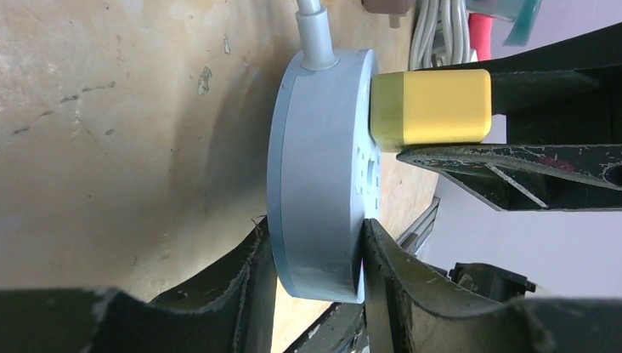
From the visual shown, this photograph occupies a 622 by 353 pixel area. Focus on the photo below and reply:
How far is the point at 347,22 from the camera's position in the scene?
7.78 inches

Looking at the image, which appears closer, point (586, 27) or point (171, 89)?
point (171, 89)

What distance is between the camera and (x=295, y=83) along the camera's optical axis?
0.12 m

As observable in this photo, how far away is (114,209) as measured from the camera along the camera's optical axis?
0.342ft

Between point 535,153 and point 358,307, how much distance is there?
27.5 centimetres

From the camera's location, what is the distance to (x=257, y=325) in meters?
0.09

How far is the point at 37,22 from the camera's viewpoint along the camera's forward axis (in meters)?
0.08

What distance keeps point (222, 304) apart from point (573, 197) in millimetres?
166

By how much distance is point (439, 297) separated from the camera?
2.72 inches

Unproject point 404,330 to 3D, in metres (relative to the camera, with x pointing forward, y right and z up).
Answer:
(0.065, 0.017, -0.028)

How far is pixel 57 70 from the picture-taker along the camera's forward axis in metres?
0.08

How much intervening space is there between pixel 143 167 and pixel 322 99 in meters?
0.06

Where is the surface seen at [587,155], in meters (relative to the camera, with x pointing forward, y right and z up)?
(0.135, 0.104, 0.008)

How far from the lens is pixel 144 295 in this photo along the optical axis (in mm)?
122

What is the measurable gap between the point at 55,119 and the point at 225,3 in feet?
0.21

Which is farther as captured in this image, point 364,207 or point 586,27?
point 586,27

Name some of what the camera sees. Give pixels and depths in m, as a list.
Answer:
- yellow plug (431, 108): 0.137 m
- socket (319, 167): 0.113 m

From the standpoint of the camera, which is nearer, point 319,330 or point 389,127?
point 389,127
